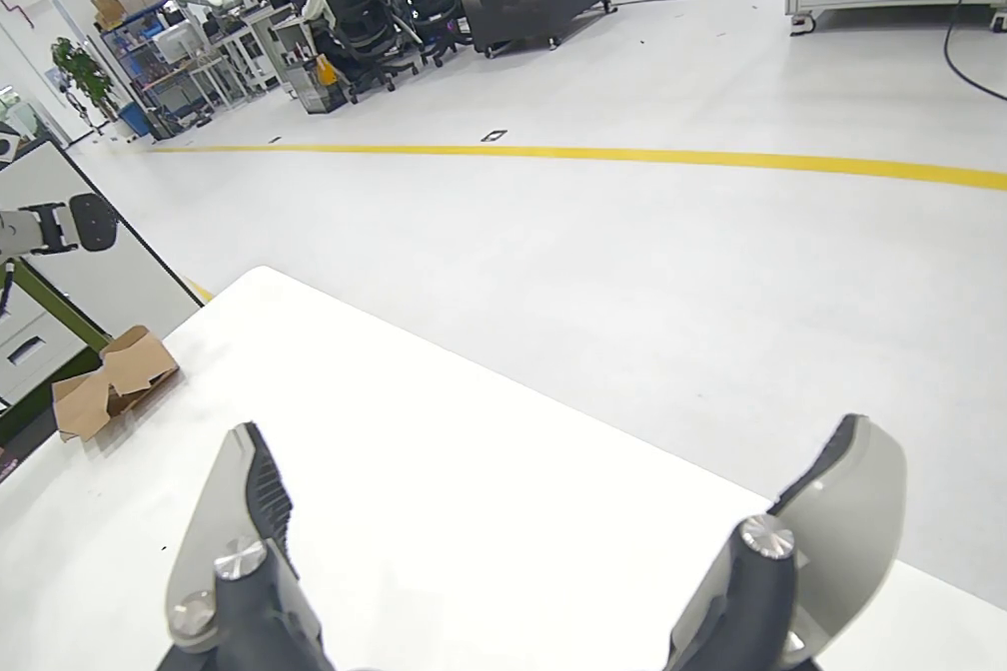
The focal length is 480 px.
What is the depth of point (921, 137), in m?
1.485
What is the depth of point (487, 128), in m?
2.560
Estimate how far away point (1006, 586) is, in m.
0.678
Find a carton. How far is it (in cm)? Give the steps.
Pixel: (110, 382)
Edges: (58, 423), (162, 344)
Size in the image = sqrt((162 - 58)^2 + (423 - 344)^2) = 131 px
Actual size ≈ 15.5 cm
Depth = focal length * actual size / size in the image = 480 * 15.5 / 131 = 56.8 cm
